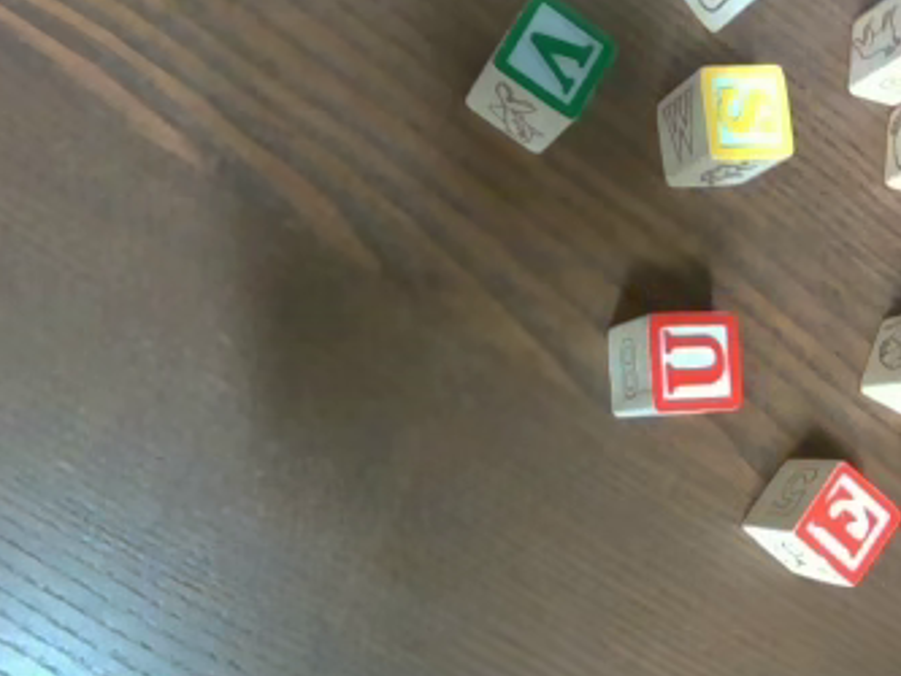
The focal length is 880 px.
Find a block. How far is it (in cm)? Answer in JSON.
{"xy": [553, 58], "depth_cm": 26.2}
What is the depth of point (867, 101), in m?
0.322
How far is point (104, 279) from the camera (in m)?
0.261
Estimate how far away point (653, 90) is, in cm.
30.3
